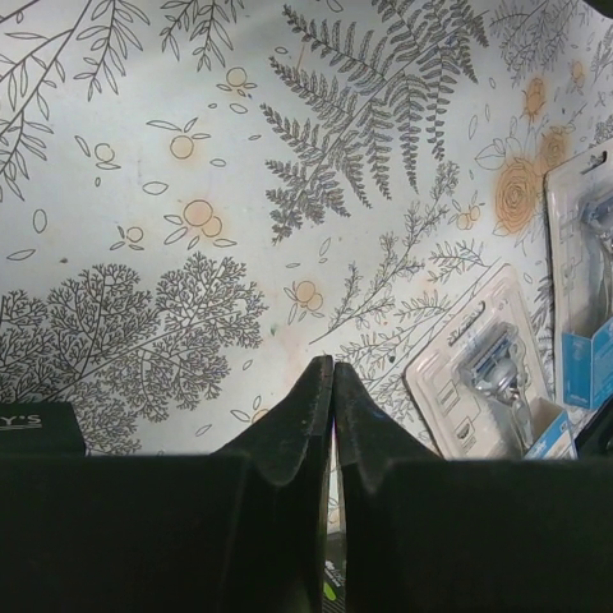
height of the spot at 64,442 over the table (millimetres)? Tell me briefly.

Its height is 29 mm.

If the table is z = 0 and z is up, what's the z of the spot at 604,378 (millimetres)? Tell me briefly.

It's 22 mm up.

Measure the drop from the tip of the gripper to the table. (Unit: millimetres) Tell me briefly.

The drop is 72 mm.

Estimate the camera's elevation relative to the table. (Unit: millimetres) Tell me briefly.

It's 186 mm up.

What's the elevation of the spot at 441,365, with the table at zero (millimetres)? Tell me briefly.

It's 0 mm up.

